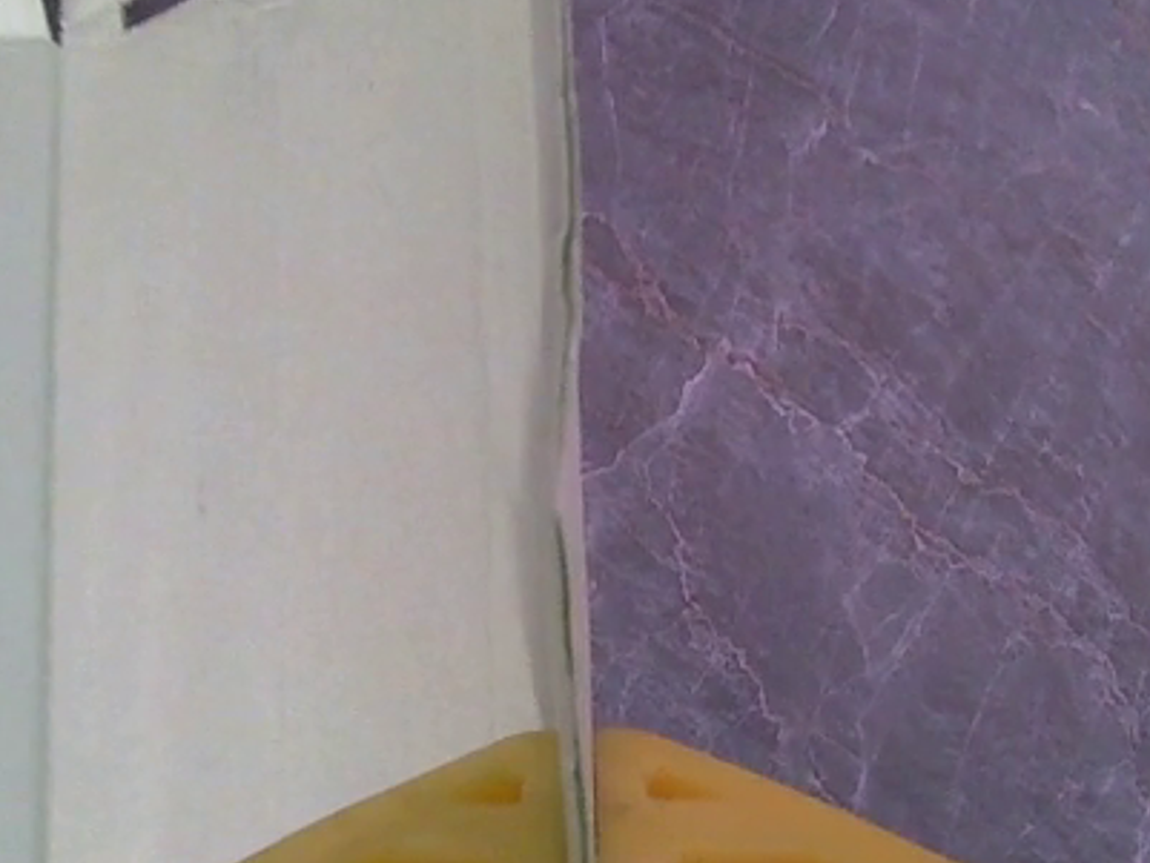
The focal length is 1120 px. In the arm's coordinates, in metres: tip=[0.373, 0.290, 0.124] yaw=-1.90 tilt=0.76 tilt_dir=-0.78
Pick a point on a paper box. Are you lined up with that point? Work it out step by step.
Paper box: pixel (124, 488)
Where the gripper would land if lowered straight down: (373, 706)
Gap right in the image ≈ -0.039 m
Gap up in the image ≈ 0.032 m
Image right, in the arm's axes = (cos(yaw), sin(yaw)) = (cos(-1.90), sin(-1.90)) = (-0.323, -0.946)
Image up, in the arm's axes = (-sin(yaw), cos(yaw)) = (0.946, -0.323)
Move = gap right × image right + gap up × image up = -0.039 × (-0.323, -0.946) + 0.032 × (0.946, -0.323) = (0.043, 0.027) m
Goal = tip + move = (0.373, 0.290) + (0.043, 0.027) = (0.416, 0.317) m
Distance to move = √(0.043² + 0.027²) = 0.051 m
Lined up (within 0.02 m)? 0.051 ≥ 0.02, so no
